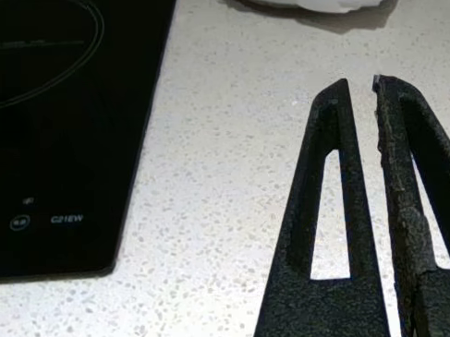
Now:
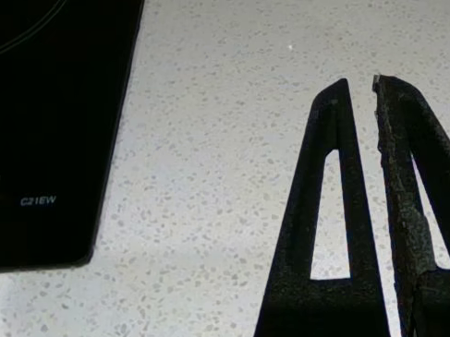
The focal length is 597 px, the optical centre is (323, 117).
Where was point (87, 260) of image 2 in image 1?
[110, 270]
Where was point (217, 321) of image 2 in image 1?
[228, 323]
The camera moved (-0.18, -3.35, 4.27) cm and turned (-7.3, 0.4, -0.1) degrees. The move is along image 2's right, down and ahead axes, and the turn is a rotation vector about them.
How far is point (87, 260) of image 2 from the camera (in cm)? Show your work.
Match in image 1: (110, 270)
Lens distortion: small
Without the rotation = (110, 270) rotated by (7.3, -0.4, 0.1) degrees = (110, 191)
Shift in y = 191 − 260 = -69 px
Pixels from centre = 191 − 117 = 74 px
Depth = (focal length × move down − pixels from centre × move ahead) / shift = (597 × (-3.35) − 74 × 4.27) / (-69) = (-1999.95 − 315.98) / (-69) = -2315.93 / (-69) = 33.6 cm
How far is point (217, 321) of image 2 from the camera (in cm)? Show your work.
Match in image 1: (228, 323)
Lens distortion: small
Without the rotation = (228, 323) rotated by (7.3, -0.4, 0.1) degrees = (227, 241)
Shift in y = 241 − 321 = -80 px
Pixels from centre = 241 − 117 = 124 px
Depth = (focal length × move down − pixels from centre × move ahead) / shift = (597 × (-3.35) − 124 × 4.27) / (-80) = (-1999.95 − 529.48) / (-80) = -2529.43 / (-80) = 31.6 cm
